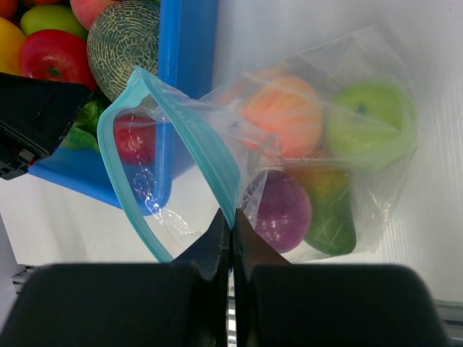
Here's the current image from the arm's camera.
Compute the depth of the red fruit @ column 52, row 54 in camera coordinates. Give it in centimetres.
Approximately 28.9 centimetres.
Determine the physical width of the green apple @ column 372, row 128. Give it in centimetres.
Approximately 8.5 centimetres.
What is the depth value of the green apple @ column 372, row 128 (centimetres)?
Approximately 24.9 centimetres.
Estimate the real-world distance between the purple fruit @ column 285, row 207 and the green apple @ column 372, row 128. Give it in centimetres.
Approximately 10.5 centimetres.
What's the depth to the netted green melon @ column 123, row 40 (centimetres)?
Approximately 26.0 centimetres.
